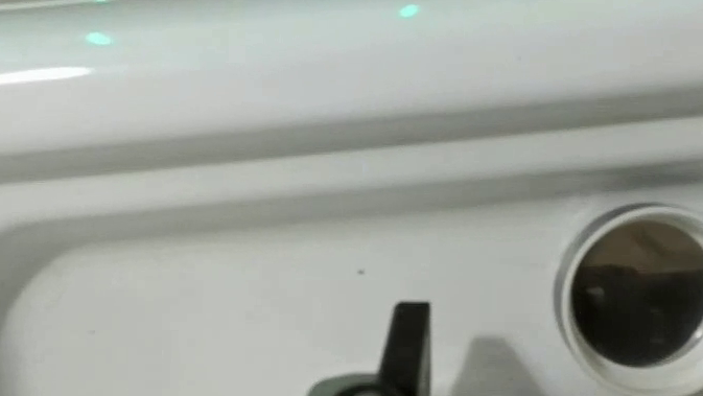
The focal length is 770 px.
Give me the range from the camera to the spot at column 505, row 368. about 7.0 in
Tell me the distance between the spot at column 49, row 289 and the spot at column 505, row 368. about 4.3 in
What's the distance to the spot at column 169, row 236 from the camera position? about 7.3 in
